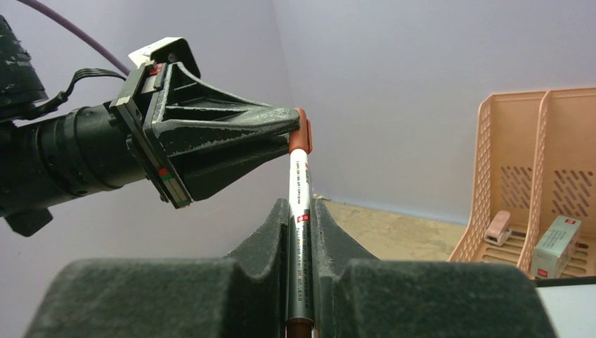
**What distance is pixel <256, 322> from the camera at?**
4.4 cm

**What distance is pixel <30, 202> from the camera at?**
19.7 cm

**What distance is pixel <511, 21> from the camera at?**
48.6 cm

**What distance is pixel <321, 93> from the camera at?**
79.0 cm

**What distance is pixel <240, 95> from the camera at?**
73.5 cm

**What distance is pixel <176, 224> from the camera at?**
64.4 cm

